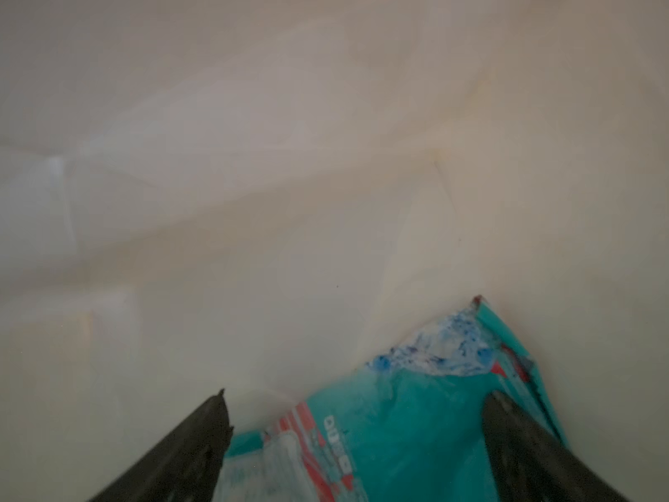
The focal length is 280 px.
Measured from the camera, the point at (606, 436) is 9 cm away.
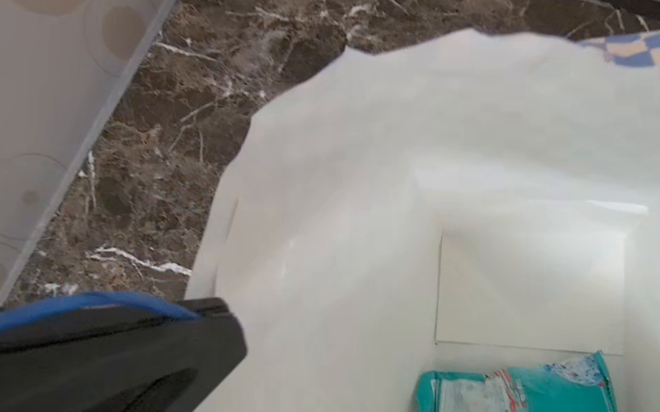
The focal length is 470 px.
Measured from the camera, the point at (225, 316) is 13 cm away.
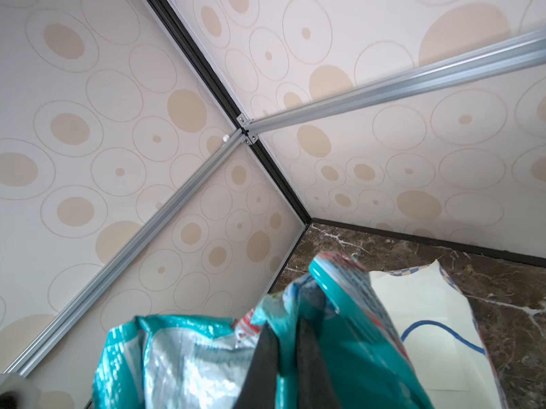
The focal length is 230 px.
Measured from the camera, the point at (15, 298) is 46 cm away.
